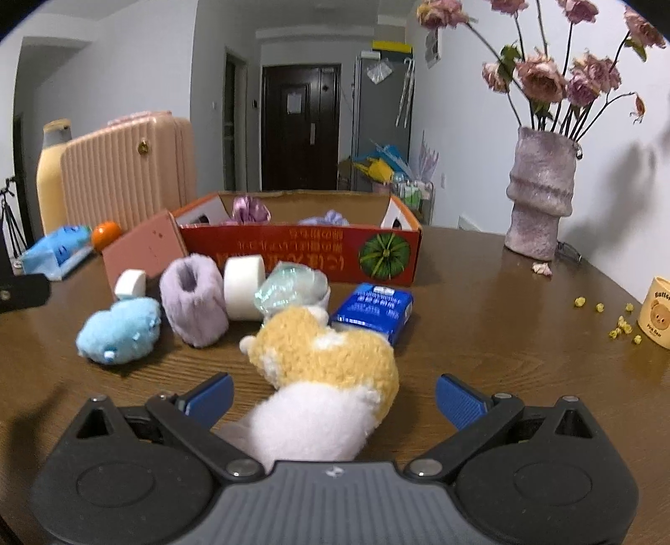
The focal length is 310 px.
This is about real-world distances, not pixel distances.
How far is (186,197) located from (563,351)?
26.55 inches

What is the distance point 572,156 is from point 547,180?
77mm

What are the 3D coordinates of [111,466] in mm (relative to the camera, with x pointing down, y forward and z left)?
(34, 45, 47)

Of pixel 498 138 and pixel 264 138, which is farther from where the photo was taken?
pixel 264 138

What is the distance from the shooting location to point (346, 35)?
10.969 ft

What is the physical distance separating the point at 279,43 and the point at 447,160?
3.873 metres

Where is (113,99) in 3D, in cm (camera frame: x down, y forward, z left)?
(-201.4, 198.1, 220.1)

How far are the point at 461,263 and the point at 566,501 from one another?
0.450 metres

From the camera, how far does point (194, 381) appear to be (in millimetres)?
219

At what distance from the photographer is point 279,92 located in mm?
3925

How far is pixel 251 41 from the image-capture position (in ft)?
10.134

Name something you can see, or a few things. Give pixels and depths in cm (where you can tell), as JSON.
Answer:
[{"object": "yellow plush toy", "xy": [330, 356]}, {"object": "cardboard box", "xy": [301, 252], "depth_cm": 35.1}]

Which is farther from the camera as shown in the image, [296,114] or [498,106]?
[296,114]

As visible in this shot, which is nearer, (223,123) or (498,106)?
(498,106)

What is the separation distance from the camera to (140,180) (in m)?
0.464

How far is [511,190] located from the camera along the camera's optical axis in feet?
1.635

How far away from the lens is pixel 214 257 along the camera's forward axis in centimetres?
35.6

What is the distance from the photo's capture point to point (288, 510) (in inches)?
1.75
